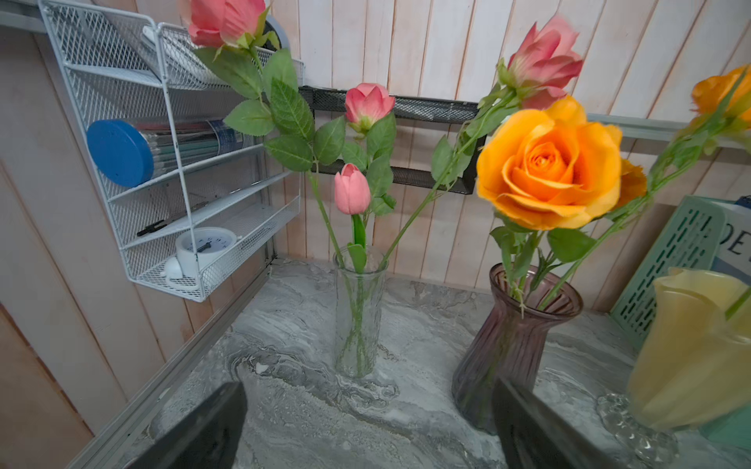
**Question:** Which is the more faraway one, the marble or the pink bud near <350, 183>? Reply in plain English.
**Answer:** In terms of distance to the camera, between the marble and the pink bud near <350, 183> the larger belongs to the marble.

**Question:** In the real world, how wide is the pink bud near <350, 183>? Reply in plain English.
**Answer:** A grasp on the pink bud near <350, 183> requires a jaw opening of about 3.4 cm.

